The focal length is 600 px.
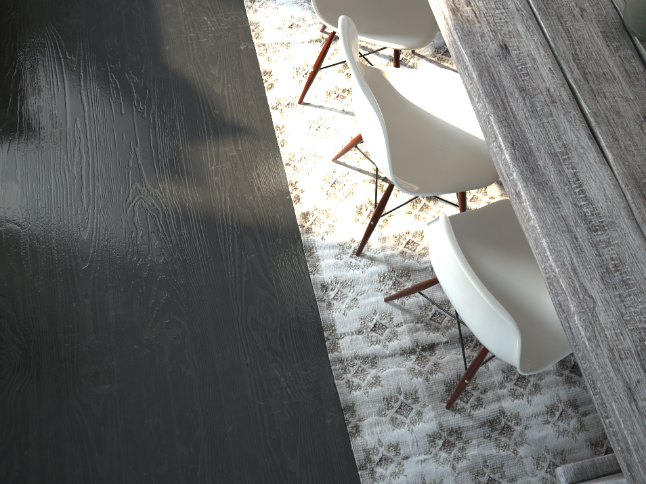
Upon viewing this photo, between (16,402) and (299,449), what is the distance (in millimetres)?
845

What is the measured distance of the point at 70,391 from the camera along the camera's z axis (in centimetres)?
178

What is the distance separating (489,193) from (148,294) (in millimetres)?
1262

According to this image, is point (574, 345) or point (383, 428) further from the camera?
point (383, 428)

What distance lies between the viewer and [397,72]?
1861 mm

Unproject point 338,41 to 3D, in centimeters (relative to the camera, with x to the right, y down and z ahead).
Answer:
(6, -82, 247)

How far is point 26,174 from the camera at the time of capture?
208 centimetres

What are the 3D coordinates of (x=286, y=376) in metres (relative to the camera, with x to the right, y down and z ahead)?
(-0.11, 0.42, 1.86)

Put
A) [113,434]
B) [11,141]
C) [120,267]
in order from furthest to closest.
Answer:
[11,141] → [120,267] → [113,434]

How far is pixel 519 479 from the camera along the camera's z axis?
1.79 m

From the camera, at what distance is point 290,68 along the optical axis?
2381 mm

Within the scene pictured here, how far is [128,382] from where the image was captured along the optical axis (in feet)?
5.93

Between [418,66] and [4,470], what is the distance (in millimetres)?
2025

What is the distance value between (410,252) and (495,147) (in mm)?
751

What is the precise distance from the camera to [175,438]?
5.75 feet

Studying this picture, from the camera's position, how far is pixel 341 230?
209 centimetres

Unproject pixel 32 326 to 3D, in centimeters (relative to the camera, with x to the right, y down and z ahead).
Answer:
(-91, 26, 185)

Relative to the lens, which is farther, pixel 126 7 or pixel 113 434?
pixel 126 7

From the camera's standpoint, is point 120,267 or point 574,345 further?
point 120,267

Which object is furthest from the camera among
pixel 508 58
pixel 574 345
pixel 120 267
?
pixel 120 267

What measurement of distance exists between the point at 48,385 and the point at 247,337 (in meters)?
0.61

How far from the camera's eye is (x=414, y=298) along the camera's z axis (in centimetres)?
201

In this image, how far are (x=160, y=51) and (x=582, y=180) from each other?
1719mm
